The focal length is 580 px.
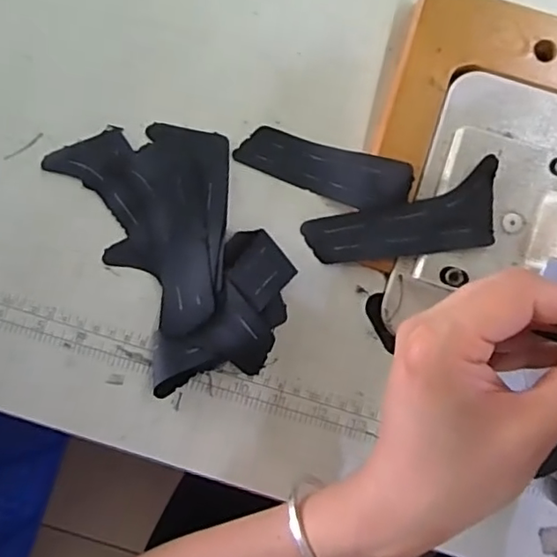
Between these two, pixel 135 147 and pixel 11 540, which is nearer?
pixel 135 147

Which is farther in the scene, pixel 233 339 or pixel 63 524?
pixel 63 524

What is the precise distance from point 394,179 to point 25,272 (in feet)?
0.788

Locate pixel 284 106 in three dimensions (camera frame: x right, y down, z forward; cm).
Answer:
(0.4, -11.5, 38.7)

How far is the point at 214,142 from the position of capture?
14.99 inches

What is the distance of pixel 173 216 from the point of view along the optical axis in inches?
14.52

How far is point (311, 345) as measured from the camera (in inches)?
14.22

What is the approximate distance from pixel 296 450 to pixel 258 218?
14.7 cm

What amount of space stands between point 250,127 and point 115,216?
10.6 cm

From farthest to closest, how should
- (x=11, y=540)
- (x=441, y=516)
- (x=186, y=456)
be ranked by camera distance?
1. (x=11, y=540)
2. (x=186, y=456)
3. (x=441, y=516)

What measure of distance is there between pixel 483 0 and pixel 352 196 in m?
0.149

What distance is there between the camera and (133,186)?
0.372m

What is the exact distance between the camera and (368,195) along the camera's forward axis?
14.54 inches

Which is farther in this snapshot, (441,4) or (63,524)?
(63,524)

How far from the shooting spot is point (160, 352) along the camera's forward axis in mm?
348

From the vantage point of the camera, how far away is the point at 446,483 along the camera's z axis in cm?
22.2

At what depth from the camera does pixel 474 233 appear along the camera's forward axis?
352mm

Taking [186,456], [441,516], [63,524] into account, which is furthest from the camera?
[63,524]

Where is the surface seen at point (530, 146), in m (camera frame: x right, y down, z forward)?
(0.158, -0.083, 0.364)

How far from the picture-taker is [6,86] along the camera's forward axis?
38.3cm

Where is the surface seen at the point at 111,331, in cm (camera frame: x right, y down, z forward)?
(-10.4, 3.3, 36.0)

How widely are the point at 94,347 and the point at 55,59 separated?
0.196 m

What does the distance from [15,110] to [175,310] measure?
0.172m
